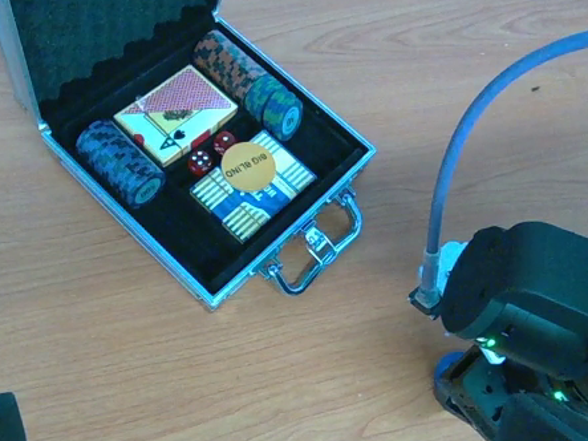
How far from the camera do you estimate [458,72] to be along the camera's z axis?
579 millimetres

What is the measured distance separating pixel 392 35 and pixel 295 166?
0.751 feet

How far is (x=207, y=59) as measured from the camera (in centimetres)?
47.8

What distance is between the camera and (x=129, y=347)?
390 millimetres

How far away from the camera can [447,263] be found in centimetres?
34.9

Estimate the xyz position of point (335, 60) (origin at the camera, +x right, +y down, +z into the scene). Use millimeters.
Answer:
(42, -167, 554)

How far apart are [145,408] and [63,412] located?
2.32 inches

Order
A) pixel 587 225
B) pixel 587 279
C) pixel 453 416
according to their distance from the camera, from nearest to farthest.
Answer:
1. pixel 587 279
2. pixel 453 416
3. pixel 587 225

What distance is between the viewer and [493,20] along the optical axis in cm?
62.5

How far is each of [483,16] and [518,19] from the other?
4.4cm

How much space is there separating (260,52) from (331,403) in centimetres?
32.1

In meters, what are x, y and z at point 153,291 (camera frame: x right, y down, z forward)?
(-0.114, 0.058, 0.412)

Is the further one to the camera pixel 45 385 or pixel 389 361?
pixel 389 361

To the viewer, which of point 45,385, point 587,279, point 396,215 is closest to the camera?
point 587,279

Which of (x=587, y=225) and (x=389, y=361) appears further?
(x=587, y=225)

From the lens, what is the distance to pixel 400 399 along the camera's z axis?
413 mm

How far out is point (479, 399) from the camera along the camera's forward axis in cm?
32.2

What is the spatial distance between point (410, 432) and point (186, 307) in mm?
201

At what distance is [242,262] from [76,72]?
8.19 inches

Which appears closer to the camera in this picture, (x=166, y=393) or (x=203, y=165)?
(x=166, y=393)

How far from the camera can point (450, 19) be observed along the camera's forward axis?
0.613m

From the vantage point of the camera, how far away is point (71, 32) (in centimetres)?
36.7

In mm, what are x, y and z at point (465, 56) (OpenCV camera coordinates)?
(188, -180, 591)
